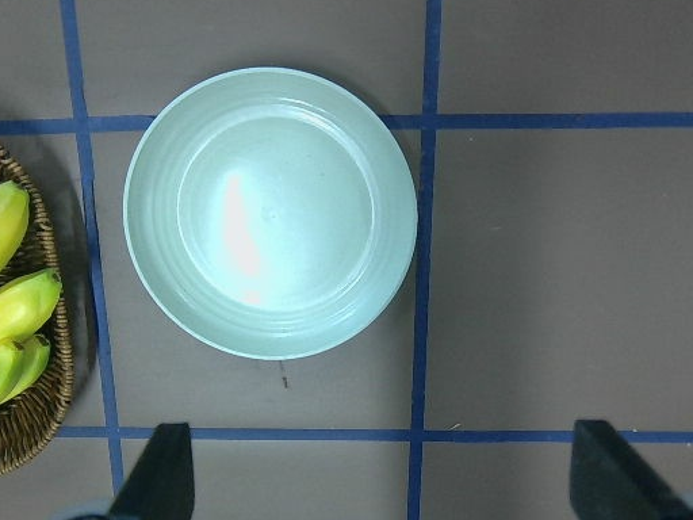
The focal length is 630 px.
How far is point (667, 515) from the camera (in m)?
0.107
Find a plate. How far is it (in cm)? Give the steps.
Location: (271, 214)
Edge pixels: (123, 213), (417, 213)
Apparent size = 417 - 123 = 294 px
Physical size ≈ 19.8 cm
Depth = focal length · physical size / apparent size = 630 · 19.8 / 294 = 42.4 cm
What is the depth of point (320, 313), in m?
0.456
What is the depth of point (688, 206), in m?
0.440
